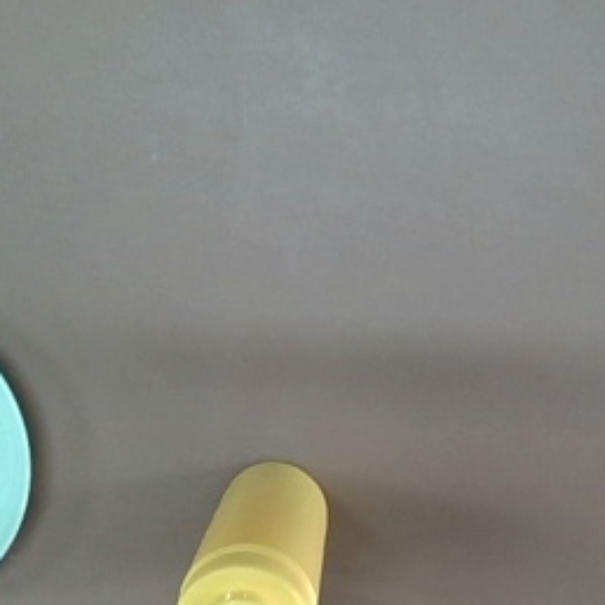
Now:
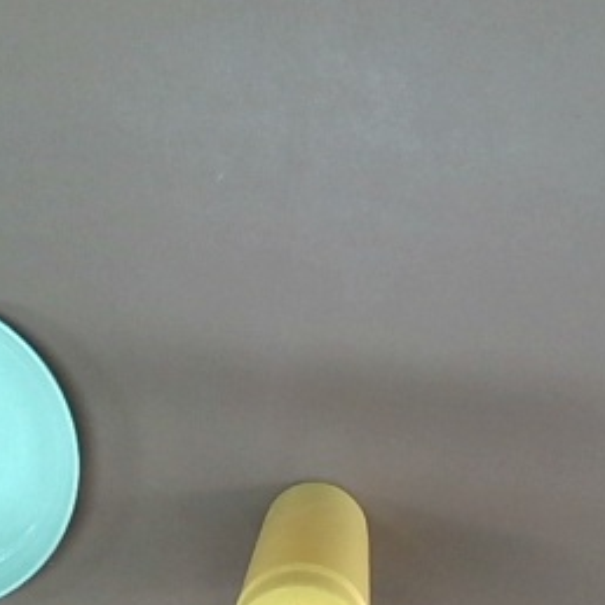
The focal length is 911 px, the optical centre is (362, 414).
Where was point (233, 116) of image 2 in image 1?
[163, 94]
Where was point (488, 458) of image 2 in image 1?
[444, 430]
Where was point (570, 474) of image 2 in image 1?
[529, 442]
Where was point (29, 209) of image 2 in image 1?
out of view
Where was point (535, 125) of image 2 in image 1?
[472, 87]
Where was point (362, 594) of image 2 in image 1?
[308, 572]
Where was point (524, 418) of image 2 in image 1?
[477, 387]
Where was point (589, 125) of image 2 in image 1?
[527, 84]
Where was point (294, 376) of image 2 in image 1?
[242, 356]
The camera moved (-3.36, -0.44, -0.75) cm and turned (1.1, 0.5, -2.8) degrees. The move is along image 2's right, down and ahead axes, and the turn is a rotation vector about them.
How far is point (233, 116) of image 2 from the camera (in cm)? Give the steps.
Same point in image 1: (163, 94)
Lens distortion: small
Without the rotation = (163, 94) rotated by (-1.1, -0.5, 2.8) degrees = (171, 103)
Parallax in x = 171 − 233 = -62 px
Pixels from centre = 171 − 362 = -191 px
Depth = (focal length × move right − pixels from centre × move ahead) / parallax = (911 × (-3.36) − (-191) × (-0.75)) / (-62) = (-3060.96 − 143.25) / (-62) = -3204.21 / (-62) = 51.7 cm
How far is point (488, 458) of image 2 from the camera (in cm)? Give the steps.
Same point in image 1: (444, 430)
Lens distortion: small
Without the rotation = (444, 430) rotated by (-1.1, -0.5, 2.8) degrees = (435, 451)
Parallax in x = 435 − 488 = -53 px
Pixels from centre = 435 − 362 = 73 px
Depth = (focal length × move right − pixels from centre × move ahead) / parallax = (911 × (-3.36) − 73 × (-0.75)) / (-53) = (-3060.96 − (-54.75)) / (-53) = -3006.21 / (-53) = 56.7 cm
